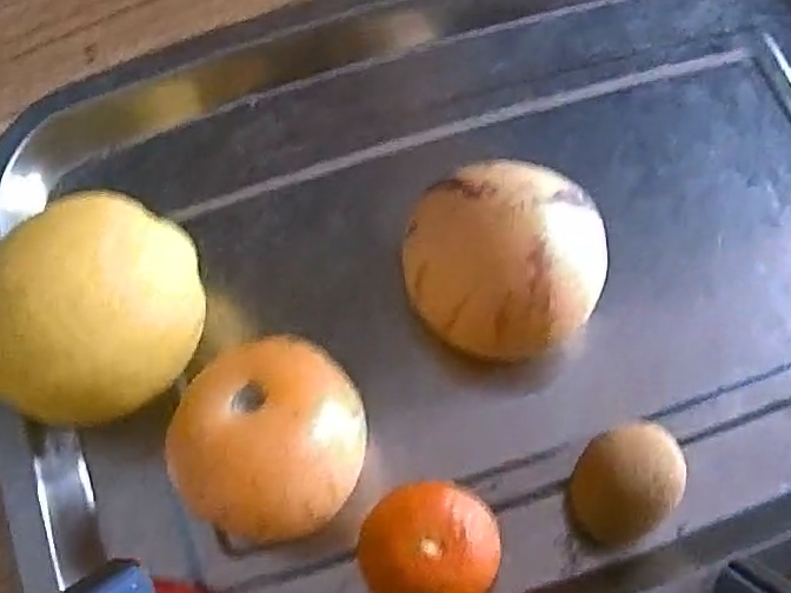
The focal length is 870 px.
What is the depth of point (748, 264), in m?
0.240
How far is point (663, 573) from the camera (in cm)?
21.1
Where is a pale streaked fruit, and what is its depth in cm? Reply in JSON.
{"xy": [504, 259], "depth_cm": 20.0}
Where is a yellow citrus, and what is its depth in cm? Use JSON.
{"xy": [84, 307], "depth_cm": 19.2}
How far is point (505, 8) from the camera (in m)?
0.265
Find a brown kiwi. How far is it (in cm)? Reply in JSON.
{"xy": [629, 482], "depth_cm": 20.2}
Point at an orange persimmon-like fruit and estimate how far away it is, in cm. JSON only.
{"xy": [265, 438], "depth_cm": 19.2}
